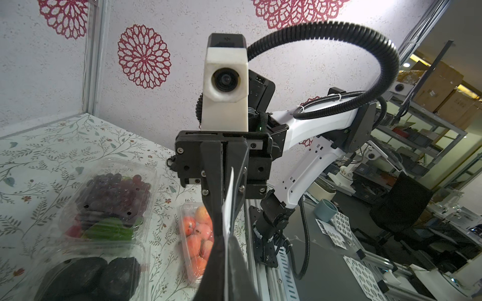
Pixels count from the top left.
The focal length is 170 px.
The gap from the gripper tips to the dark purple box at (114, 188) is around 0.36 m.
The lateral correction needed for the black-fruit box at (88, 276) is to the left.
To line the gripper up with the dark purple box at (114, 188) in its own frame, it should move 0.24 m left and 0.15 m down.
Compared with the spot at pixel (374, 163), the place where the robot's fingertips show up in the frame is lower.
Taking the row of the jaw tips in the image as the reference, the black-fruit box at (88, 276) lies below it.
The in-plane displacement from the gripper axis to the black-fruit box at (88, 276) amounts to 0.20 m left and 0.18 m down.
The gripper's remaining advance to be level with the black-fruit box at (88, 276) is 0.08 m.
